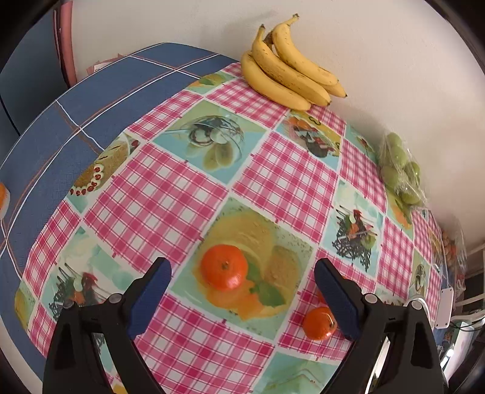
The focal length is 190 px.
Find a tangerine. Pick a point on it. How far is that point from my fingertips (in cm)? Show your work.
Where the fingertips would meet: pixel (241, 256), depth ≈ 13.1 cm
Tangerine: pixel (223, 264), depth ≈ 14.2 cm
Ahead = object depth - fingertip depth = 14.2 - 13.1 = 1.1 cm
Right of the fingertips ≈ -1.4 cm
Down from the fingertips ≈ 1.0 cm
Distance = √(ahead² + right² + down²) = √(1.1² + (-1.4)² + 1.0²) = 2.0 cm
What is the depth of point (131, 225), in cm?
16.5
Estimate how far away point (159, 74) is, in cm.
27.5
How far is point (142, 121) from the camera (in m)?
0.217
